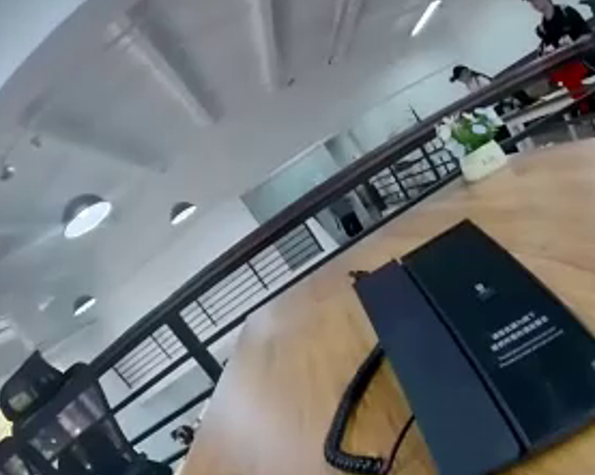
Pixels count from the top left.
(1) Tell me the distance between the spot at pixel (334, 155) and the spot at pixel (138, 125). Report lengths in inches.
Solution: 132.9 inches.
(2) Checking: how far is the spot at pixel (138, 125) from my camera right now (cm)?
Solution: 434.8 centimetres.
